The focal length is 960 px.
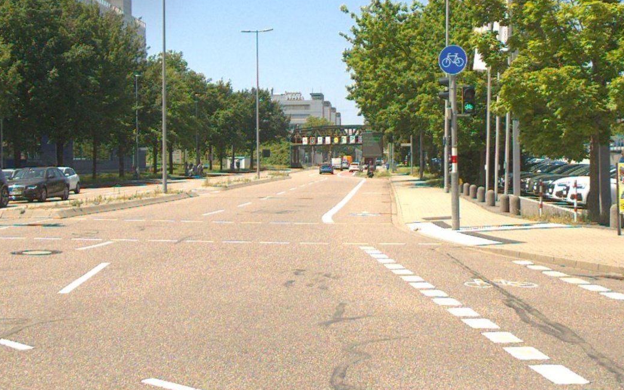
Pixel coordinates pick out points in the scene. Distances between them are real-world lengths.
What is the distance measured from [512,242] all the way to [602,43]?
5272mm

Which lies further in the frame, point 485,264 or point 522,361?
point 485,264

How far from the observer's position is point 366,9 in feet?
180

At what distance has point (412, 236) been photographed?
19019mm

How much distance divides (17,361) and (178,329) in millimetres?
1692

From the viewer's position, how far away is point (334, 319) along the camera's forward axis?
9.12 meters

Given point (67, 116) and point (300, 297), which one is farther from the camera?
point (67, 116)

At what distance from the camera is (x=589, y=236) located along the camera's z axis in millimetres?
17289

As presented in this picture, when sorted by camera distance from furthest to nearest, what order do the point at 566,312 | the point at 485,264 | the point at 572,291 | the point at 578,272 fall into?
1. the point at 485,264
2. the point at 578,272
3. the point at 572,291
4. the point at 566,312

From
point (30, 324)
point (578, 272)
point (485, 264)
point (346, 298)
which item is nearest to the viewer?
point (30, 324)

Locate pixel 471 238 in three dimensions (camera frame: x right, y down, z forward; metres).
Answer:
(3.02, 0.77, 18.31)

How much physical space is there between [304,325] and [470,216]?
53.2 feet

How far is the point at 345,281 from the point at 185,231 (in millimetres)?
8624

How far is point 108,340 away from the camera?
804cm

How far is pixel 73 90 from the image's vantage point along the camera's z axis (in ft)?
244

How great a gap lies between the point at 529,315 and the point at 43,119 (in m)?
70.7

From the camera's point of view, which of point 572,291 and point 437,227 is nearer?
point 572,291

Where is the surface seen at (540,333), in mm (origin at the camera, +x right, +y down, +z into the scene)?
(1969, 1132, 8376)

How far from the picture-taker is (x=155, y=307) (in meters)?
9.89

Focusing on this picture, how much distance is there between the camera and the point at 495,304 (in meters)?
10.0

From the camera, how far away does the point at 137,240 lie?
697 inches

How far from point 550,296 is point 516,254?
4.91 meters

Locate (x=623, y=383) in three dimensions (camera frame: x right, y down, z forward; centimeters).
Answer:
(207, 119, 649)
